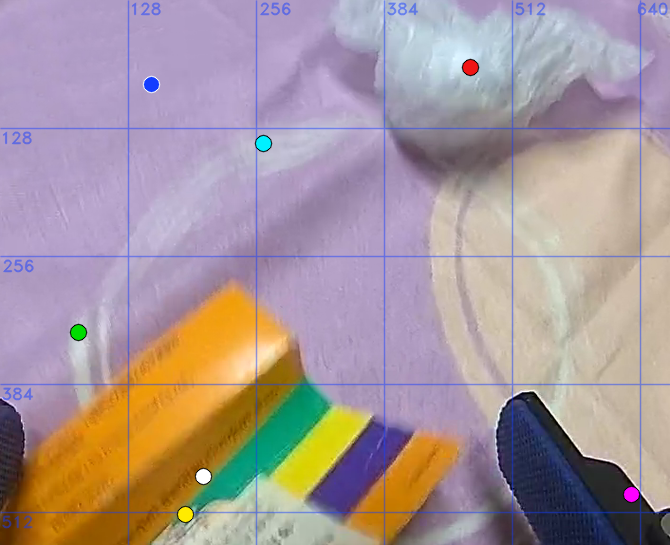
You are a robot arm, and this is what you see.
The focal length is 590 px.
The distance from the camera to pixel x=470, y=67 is 0.164m.
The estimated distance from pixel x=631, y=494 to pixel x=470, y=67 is 0.127m.
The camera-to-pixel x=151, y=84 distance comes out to 0.205m.
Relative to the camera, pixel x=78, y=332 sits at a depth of 0.142m.
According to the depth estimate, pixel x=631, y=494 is 0.081m from the camera.
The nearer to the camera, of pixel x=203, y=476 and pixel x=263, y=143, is pixel x=203, y=476.
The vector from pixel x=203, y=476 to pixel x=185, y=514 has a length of 0.009m.
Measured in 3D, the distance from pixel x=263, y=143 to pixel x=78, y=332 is 0.088m.
